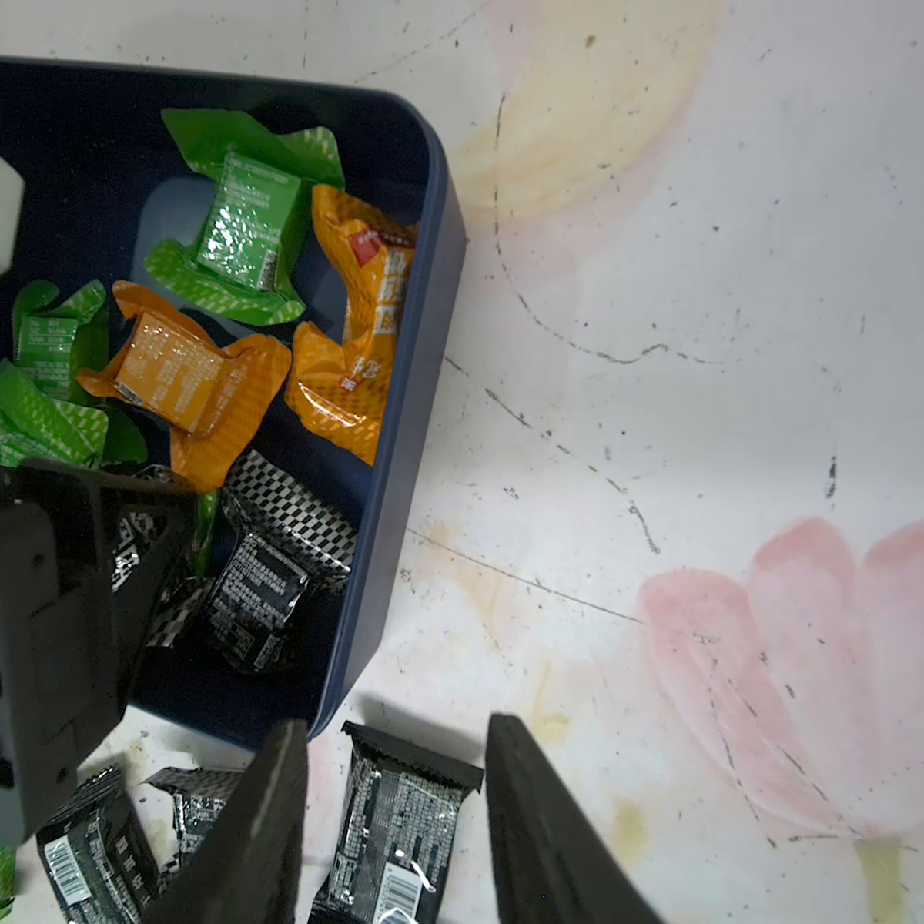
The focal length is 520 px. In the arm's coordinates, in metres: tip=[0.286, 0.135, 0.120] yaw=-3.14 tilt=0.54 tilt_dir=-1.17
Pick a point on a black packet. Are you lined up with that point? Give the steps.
Black packet: pixel (98, 858)
Where the gripper would land: (456, 605)
Error right in the image ≈ -0.152 m
Error up in the image ≈ -0.109 m
Image right, in the arm's axes = (cos(yaw), sin(yaw)) = (cos(-3.14), sin(-3.14)) = (-1.000, -0.002)
Image up, in the arm's axes = (-sin(yaw), cos(yaw)) = (0.002, -1.000)
Move = error right · image right + error up · image up = -0.152 · (-1.000, -0.002) + (-0.109) · (0.002, -1.000) = (0.152, 0.109) m
Target = tip + move = (0.286, 0.135) + (0.152, 0.109) = (0.438, 0.244) m
Length of the move = √(0.152² + 0.109²) = 0.187 m
Lined up (within 0.02 m)? 0.187 ≥ 0.02, so no
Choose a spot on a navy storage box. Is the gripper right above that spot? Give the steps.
Navy storage box: pixel (67, 120)
Where the gripper would land: (456, 605)
Error right in the image ≈ -0.157 m
Error up in the image ≈ 0.180 m
Image right, in the arm's axes = (cos(yaw), sin(yaw)) = (cos(-3.14), sin(-3.14)) = (-1.000, -0.002)
Image up, in the arm's axes = (-sin(yaw), cos(yaw)) = (0.002, -1.000)
Move = error right · image right + error up · image up = -0.157 · (-1.000, -0.002) + 0.180 · (0.002, -1.000) = (0.157, -0.180) m
Target = tip + move = (0.286, 0.135) + (0.157, -0.180) = (0.443, -0.045) m
Length of the move = √(0.157² + (-0.180)²) = 0.239 m
Lined up (within 0.02 m)? 0.239 ≥ 0.02, so no
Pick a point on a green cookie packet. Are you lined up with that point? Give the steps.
Green cookie packet: pixel (231, 274)
Where the gripper would land: (456, 605)
Error right in the image ≈ -0.083 m
Error up in the image ≈ 0.117 m
Image right, in the arm's axes = (cos(yaw), sin(yaw)) = (cos(-3.14), sin(-3.14)) = (-1.000, -0.002)
Image up, in the arm's axes = (-sin(yaw), cos(yaw)) = (0.002, -1.000)
Move = error right · image right + error up · image up = -0.083 · (-1.000, -0.002) + 0.117 · (0.002, -1.000) = (0.083, -0.117) m
Target = tip + move = (0.286, 0.135) + (0.083, -0.117) = (0.369, 0.018) m
Length of the move = √(0.083² + (-0.117)²) = 0.143 m
Lined up (within 0.02 m)? 0.143 ≥ 0.02, so no
